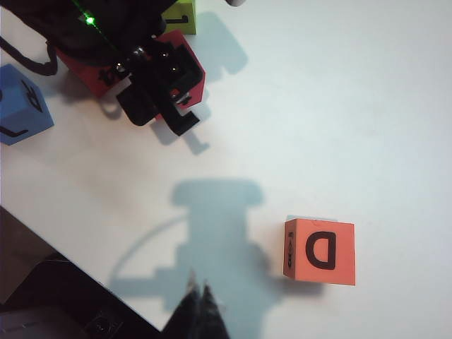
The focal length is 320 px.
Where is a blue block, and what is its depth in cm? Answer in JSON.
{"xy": [25, 116], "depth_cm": 30.6}
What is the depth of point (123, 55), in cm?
19.9
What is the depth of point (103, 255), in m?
0.314
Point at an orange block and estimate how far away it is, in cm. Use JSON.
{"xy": [319, 246], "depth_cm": 27.2}
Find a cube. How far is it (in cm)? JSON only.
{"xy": [179, 17], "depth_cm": 34.3}
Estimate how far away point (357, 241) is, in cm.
32.4
